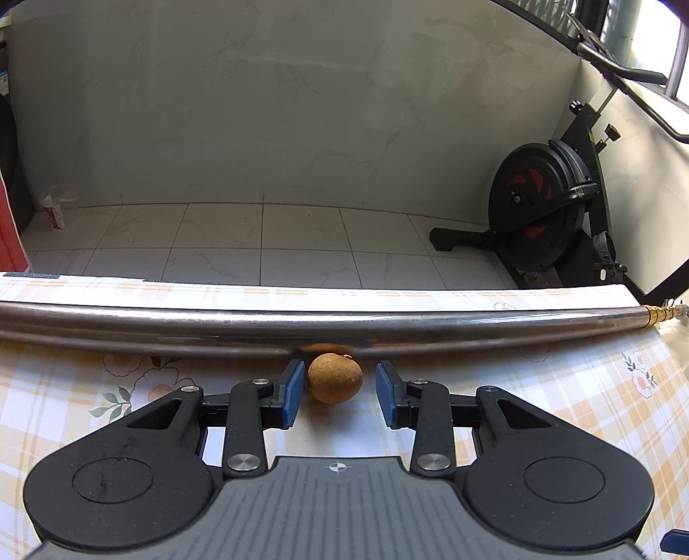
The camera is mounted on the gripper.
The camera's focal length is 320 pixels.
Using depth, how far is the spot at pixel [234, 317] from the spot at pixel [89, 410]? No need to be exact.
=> Going straight from the spot at pixel [234, 317] to the spot at pixel [89, 410] covers 0.10 m.
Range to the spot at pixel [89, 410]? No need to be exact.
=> Relative to the camera, the spot at pixel [89, 410] sits at a depth of 0.13 m.
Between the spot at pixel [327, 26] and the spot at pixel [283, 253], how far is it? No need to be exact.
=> The 3D distance between the spot at pixel [283, 253] and the spot at pixel [327, 26] comes to 0.76 m.
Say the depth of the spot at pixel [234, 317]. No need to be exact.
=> The spot at pixel [234, 317] appears at a camera distance of 0.17 m.
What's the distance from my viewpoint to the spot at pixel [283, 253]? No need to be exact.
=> Along the camera's viewing axis, the spot at pixel [283, 253] is 1.01 m out.
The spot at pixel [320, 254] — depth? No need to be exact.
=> The z-distance from the camera to the spot at pixel [320, 254] is 1.03 m.
